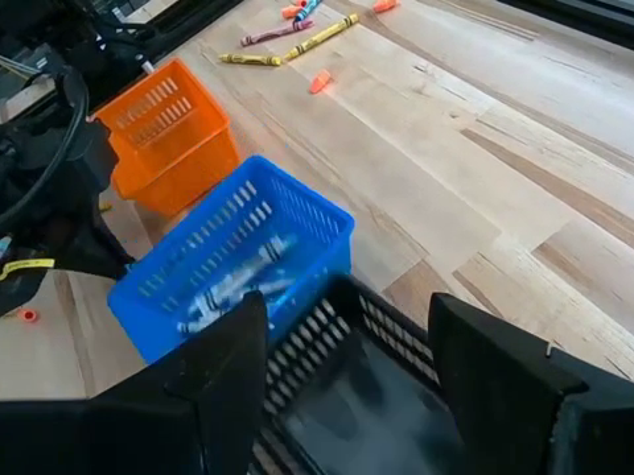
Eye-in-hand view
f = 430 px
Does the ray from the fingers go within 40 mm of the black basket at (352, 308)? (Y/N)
N
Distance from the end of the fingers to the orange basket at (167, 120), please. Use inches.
17 in
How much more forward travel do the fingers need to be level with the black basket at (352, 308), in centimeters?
15 cm
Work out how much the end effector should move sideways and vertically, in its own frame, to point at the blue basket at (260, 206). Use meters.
Left by 0.05 m, down by 0.04 m
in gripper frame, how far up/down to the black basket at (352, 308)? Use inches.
Down by 3 in
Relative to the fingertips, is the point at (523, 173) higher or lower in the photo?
Higher
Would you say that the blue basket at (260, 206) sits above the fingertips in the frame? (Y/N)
Y
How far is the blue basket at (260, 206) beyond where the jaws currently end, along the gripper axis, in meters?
0.23 m
